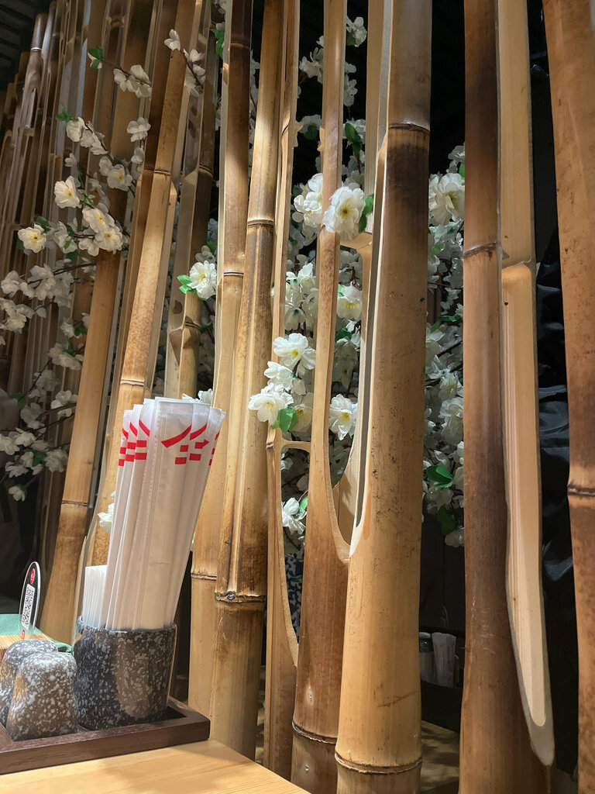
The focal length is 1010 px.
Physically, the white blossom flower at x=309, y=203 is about 6.4 centimetres in length.
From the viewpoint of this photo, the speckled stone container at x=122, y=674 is 95.0 centimetres away.
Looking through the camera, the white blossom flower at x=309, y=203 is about 119.9 centimetres away.
